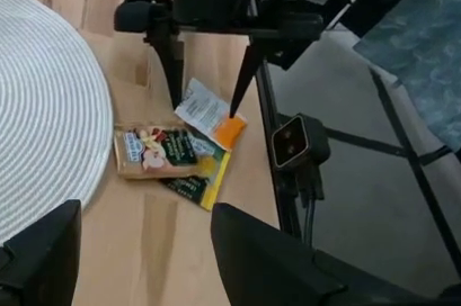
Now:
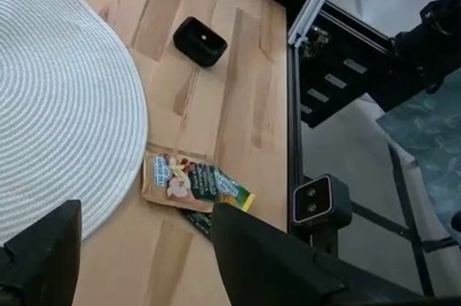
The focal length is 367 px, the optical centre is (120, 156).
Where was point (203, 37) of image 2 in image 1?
[153, 2]
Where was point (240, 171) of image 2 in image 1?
[214, 129]
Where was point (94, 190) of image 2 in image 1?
[67, 180]
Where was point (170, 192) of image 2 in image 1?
[146, 165]
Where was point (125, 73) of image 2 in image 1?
[80, 56]
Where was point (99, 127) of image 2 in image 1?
[63, 116]
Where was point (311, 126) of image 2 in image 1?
[285, 68]
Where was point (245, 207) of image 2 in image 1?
[223, 162]
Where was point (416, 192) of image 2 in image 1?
[404, 110]
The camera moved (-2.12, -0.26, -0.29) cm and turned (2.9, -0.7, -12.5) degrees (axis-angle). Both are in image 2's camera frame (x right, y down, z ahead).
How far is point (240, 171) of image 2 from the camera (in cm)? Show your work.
Same point in image 1: (214, 129)
Lens distortion: small
Without the rotation = (214, 129) rotated by (-2.9, 0.7, 12.5) degrees = (220, 169)
Shift in x = 220 - 240 = -20 px
Pixels from centre = 220 - 120 = 100 px
Depth = (focal length × move right - pixels from centre × move ahead) / shift = (367 × (-2.12) - 100 × (-0.29)) / (-20) = (-778.04 - (-29)) / (-20) = -749.04 / (-20) = 37.5 cm
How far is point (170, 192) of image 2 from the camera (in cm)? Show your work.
Same point in image 1: (146, 165)
Lens distortion: small
Without the rotation = (146, 165) rotated by (-2.9, 0.7, 12.5) degrees = (146, 189)
Shift in x = 146 - 170 = -24 px
Pixels from centre = 146 - 120 = 26 px
Depth = (focal length × move right - pixels from centre × move ahead) / shift = (367 × (-2.12) - 26 × (-0.29)) / (-24) = (-778.04 - (-7.54)) / (-24) = -770.5 / (-24) = 32.1 cm
